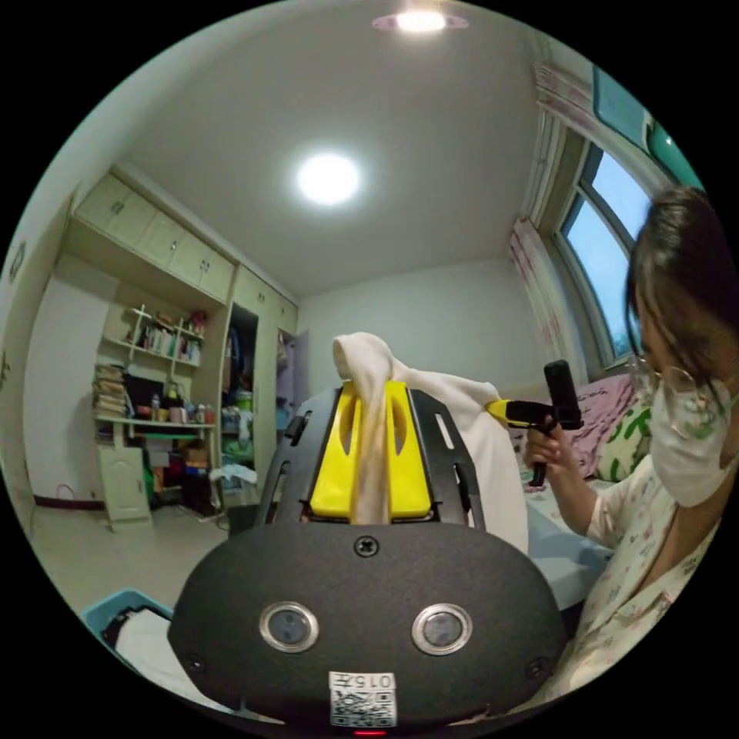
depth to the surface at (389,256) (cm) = 409
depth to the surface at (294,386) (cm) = 476
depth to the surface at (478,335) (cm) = 399
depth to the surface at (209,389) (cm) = 289
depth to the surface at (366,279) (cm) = 470
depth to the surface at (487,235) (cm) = 351
